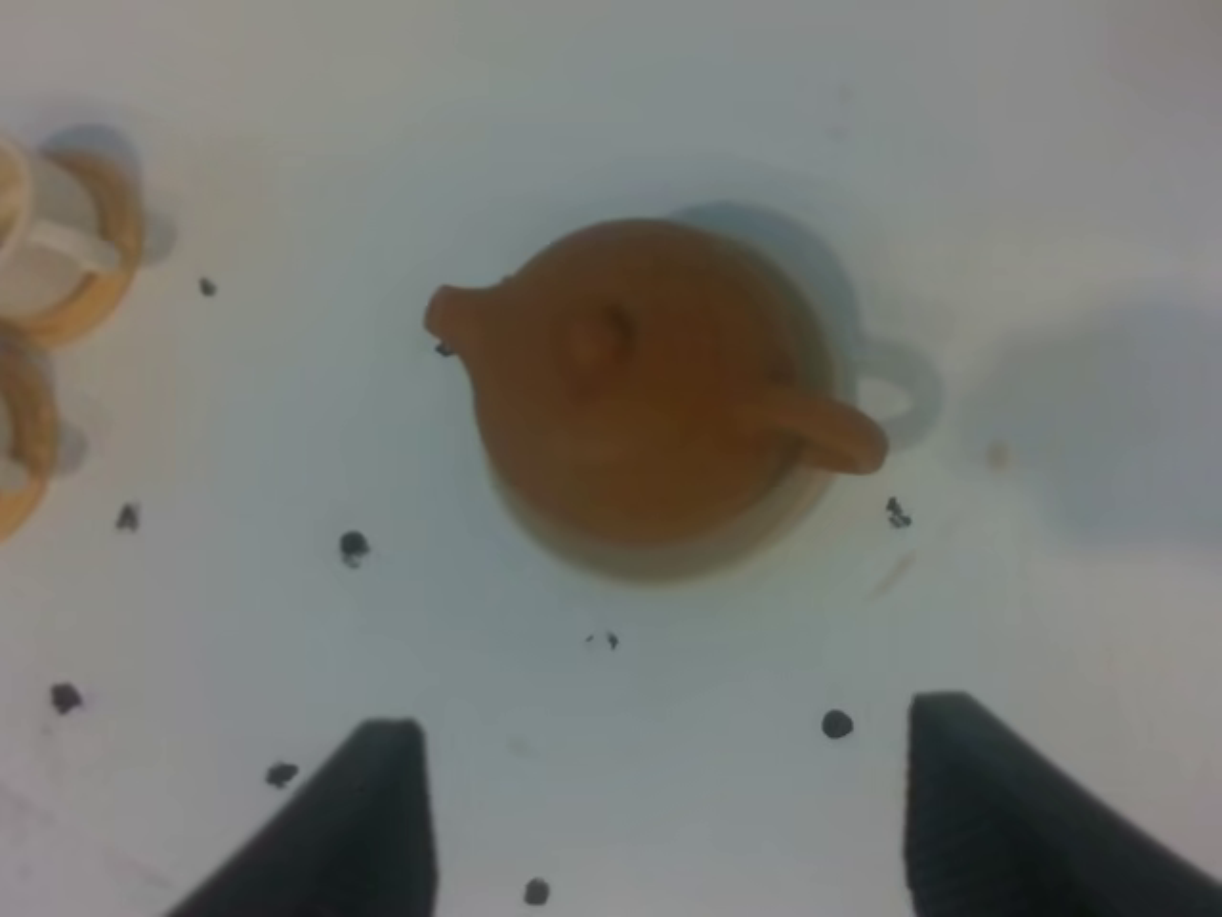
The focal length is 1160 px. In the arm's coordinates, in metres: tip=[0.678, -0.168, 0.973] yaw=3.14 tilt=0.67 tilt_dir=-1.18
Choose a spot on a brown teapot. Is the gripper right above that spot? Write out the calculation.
Brown teapot: at (642, 409)
Spot straight below the gripper: (820, 730)
Error right in the picture ≈ -0.032 m
Error up in the picture ≈ 0.075 m
Picture right, in the arm's axes = (cos(yaw), sin(yaw)) = (cos(3.14), sin(3.14)) = (-1.000, 0.002)
Picture up, in the arm's axes = (-sin(yaw), cos(yaw)) = (-0.002, -1.000)
Move = error right × picture right + error up × picture up = -0.032 × (-1.000, 0.002) + 0.075 × (-0.002, -1.000) = (0.032, -0.075) m
Target = tip + move = (0.678, -0.168) + (0.032, -0.075) = (0.710, -0.243) m
Distance to move = √(0.032² + (-0.075)²) = 0.082 m
Lined up (within 0.02 m)? 0.082 ≥ 0.02, so no
